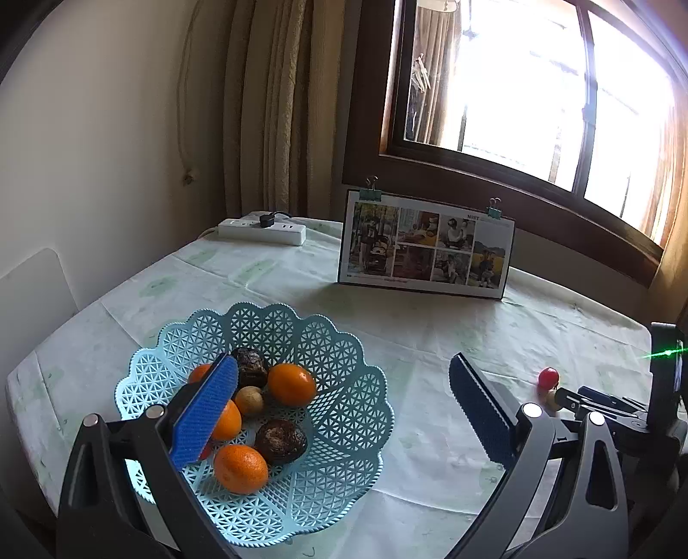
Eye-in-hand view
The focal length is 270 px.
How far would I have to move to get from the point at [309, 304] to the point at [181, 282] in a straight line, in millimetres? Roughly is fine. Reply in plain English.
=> Close to 213 millimeters.
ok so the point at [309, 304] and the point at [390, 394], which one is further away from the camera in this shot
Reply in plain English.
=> The point at [309, 304], I'd say.
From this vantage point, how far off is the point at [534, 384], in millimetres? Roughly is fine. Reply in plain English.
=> That's 250 millimeters.
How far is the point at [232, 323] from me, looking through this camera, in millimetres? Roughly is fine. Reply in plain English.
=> The camera is 250 millimeters from the point at [232, 323].
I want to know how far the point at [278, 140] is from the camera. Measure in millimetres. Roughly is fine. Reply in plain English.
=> 671 millimeters, roughly.
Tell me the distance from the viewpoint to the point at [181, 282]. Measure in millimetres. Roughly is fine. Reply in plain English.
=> Close to 365 millimeters.
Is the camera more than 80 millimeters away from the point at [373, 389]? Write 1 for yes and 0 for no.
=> 1
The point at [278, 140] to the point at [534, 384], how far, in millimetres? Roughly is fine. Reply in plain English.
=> I get 807 millimeters.
